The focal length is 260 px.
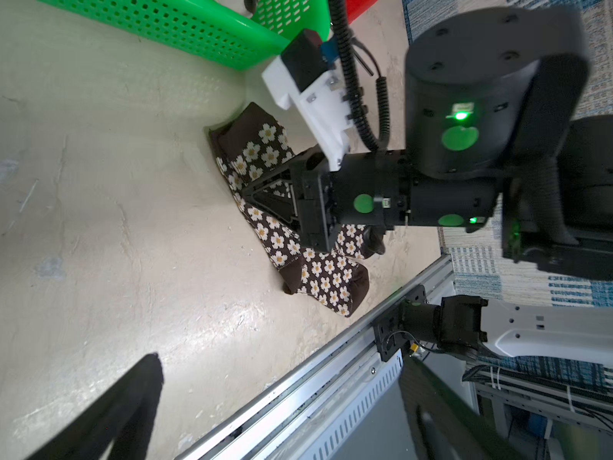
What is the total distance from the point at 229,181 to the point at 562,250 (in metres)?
0.261

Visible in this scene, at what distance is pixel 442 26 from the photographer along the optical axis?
129 millimetres

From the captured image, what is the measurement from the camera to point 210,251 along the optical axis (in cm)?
25.2

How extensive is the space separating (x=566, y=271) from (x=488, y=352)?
28.1 centimetres

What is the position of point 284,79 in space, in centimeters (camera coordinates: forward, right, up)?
(16.6, -1.5, 9.3)

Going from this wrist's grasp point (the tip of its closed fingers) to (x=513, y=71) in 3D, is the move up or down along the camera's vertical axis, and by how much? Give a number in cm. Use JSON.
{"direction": "up", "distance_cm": 10.8}

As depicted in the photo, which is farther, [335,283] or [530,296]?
[530,296]

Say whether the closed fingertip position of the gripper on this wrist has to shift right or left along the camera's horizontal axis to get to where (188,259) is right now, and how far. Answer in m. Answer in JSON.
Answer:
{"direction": "left", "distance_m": 0.106}

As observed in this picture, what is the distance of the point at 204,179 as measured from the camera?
0.827ft

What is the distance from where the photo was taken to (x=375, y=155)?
19.4 cm

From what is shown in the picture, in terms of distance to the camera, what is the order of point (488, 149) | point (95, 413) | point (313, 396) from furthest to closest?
point (313, 396), point (488, 149), point (95, 413)

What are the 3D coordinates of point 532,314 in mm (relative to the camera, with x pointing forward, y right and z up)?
(362, 295, -103)

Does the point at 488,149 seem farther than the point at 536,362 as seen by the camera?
No

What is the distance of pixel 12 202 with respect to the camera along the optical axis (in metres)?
0.159

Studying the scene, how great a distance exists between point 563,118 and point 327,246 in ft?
0.470

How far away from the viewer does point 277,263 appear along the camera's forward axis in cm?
30.7

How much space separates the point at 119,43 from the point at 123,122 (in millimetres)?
66

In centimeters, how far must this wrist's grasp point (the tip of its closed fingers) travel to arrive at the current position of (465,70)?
13.7

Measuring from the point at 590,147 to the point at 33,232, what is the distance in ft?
1.097

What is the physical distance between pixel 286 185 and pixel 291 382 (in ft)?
0.731

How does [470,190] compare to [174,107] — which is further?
[174,107]

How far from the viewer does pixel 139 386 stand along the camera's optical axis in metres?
0.078

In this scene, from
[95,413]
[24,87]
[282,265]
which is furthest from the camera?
[282,265]

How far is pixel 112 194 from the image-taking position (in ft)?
0.650

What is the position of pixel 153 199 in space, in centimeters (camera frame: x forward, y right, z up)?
(21.9, -13.7, 2.5)

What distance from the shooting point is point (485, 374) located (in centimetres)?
69.2

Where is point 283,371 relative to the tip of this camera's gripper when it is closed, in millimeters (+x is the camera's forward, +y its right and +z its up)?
(209, -22, -108)
